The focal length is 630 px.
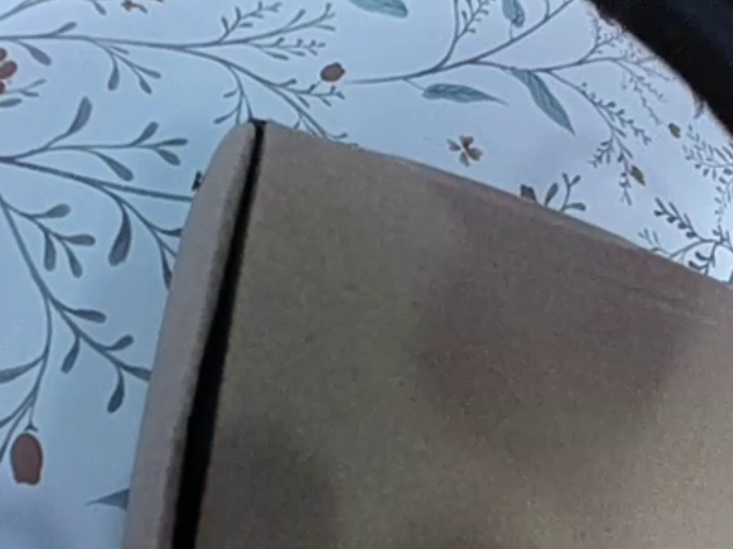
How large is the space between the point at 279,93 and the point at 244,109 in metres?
0.012

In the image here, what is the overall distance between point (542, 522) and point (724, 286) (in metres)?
0.076

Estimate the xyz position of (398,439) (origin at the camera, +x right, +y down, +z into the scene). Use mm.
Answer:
(5, 24, 91)

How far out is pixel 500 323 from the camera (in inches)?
4.10

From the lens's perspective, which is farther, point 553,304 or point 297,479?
point 553,304

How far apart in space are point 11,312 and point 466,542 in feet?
0.328

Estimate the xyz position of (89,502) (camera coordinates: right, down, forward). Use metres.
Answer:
(-0.056, 0.047, 0.114)

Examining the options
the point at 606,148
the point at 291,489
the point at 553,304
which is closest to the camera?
the point at 291,489

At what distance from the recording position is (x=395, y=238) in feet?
0.328

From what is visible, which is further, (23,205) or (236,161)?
(23,205)

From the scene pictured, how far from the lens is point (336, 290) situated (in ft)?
0.306

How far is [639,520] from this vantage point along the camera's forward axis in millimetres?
106

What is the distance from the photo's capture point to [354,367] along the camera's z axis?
0.091 m

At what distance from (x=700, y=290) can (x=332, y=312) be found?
0.089 m

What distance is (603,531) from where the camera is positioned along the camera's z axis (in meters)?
0.102

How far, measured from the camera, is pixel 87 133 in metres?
0.135

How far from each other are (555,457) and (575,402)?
11mm

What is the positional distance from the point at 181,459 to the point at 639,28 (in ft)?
0.266

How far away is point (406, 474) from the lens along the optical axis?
90mm

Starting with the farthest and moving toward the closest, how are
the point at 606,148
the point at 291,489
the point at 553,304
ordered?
1. the point at 606,148
2. the point at 553,304
3. the point at 291,489

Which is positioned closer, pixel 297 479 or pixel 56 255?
pixel 297 479

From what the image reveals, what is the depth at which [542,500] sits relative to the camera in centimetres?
9.9

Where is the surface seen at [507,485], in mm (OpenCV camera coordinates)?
(23, 34, 97)
